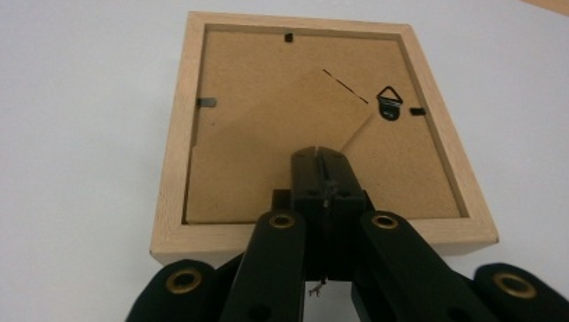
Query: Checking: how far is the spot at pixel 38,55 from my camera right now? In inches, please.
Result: 6.5
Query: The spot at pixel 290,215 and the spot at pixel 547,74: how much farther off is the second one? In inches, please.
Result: 5.3
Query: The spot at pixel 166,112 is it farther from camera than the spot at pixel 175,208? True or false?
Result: true
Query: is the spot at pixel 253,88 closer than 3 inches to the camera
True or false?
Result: false
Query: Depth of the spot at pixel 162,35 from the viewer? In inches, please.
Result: 7.3
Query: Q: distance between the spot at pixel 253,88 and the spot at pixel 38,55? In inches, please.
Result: 4.9
